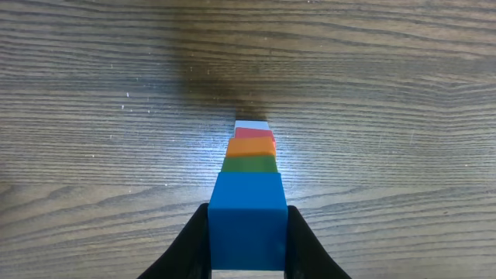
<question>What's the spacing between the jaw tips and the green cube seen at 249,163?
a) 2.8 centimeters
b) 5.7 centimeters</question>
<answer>a</answer>
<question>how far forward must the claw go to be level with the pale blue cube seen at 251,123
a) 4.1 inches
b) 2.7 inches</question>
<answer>a</answer>
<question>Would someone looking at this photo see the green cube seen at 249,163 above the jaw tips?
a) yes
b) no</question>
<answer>a</answer>
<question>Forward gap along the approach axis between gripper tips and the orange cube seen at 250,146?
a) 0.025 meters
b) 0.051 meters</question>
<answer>b</answer>
